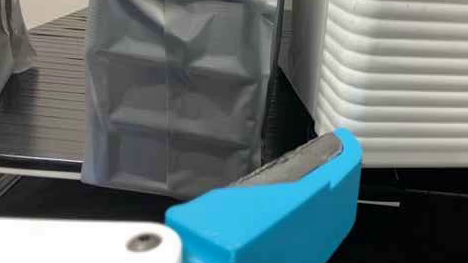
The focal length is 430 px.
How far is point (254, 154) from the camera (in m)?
0.220
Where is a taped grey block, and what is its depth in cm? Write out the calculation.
Location: (180, 95)
Opposite edges: (86, 69), (269, 88)
Size in pixels = sqrt((269 - 86)^2 + (88 - 69)^2) = 184 px
Physical size ≈ 8.7 cm
Distance from the camera = focal length * physical size / size in pixels = 430 * 8.7 / 184 = 20.3 cm
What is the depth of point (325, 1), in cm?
20.9
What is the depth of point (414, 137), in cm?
19.5
